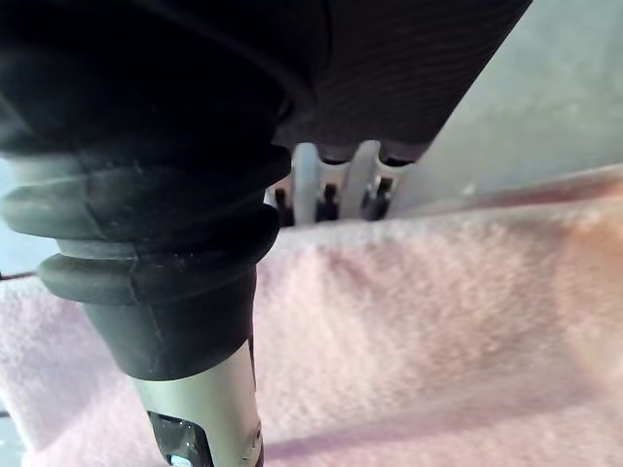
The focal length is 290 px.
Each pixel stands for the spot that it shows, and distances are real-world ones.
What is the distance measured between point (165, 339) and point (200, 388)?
1.9 centimetres

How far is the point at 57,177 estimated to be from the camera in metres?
0.052

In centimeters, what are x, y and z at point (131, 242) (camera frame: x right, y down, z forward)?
(-3.0, -0.1, 5.2)

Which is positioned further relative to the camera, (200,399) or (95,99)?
(200,399)

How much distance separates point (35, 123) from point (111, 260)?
24mm

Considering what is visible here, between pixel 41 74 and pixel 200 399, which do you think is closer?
pixel 41 74

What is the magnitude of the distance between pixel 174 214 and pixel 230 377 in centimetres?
4.6

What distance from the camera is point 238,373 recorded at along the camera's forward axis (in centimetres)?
7.7

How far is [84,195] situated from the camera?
0.164 ft

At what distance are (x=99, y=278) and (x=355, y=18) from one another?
6.5 cm

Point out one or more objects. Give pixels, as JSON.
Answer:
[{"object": "cloth", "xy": [438, 322]}]

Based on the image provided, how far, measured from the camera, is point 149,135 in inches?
1.84

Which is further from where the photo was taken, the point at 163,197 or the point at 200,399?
the point at 200,399

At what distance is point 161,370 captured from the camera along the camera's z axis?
64 millimetres

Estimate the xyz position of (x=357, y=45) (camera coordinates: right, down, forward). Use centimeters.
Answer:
(1.0, -3.7, 5.3)

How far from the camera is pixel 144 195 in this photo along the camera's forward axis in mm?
48

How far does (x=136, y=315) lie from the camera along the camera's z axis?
57mm

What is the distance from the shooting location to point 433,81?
62mm
